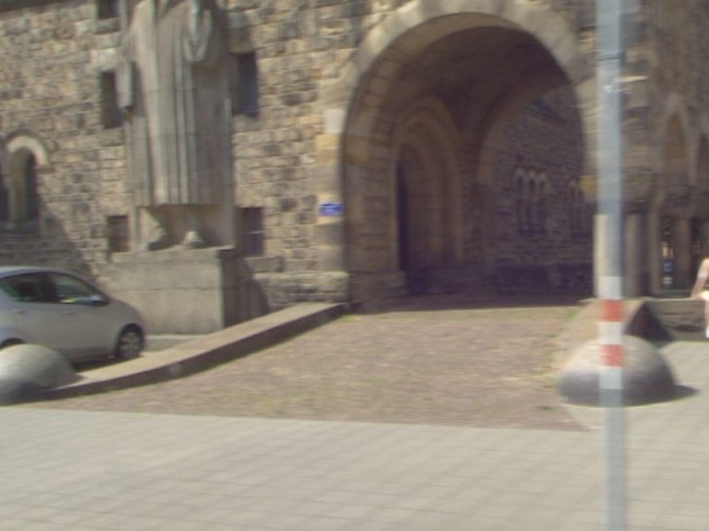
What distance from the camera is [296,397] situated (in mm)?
11240

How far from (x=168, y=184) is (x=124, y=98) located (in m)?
1.83

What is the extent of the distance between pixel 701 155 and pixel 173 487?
49.5 feet

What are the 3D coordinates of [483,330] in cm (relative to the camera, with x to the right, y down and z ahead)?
(200, 96, 1465)

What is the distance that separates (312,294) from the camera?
17.2 meters

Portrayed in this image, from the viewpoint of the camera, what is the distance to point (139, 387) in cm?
1270

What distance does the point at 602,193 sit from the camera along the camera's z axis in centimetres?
1457

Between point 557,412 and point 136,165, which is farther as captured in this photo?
point 136,165

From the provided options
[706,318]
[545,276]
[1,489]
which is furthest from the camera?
[545,276]

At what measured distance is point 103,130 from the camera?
19.7m

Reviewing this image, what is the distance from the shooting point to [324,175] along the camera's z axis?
17.2m

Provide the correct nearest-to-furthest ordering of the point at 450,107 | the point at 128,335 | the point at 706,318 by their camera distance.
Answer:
the point at 706,318, the point at 128,335, the point at 450,107

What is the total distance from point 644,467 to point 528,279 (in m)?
22.7

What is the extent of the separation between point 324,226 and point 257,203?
1472mm

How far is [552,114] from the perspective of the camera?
32700 millimetres

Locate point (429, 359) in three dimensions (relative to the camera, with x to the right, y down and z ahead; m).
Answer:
(1.03, 1.22, 13.02)

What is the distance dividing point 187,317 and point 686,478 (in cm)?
1271

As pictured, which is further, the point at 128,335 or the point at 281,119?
the point at 281,119

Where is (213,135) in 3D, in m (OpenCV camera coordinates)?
(-2.52, -2.27, 18.22)

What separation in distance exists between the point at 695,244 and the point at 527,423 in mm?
12914

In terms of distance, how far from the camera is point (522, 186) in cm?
2981

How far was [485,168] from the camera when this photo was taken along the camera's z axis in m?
22.4
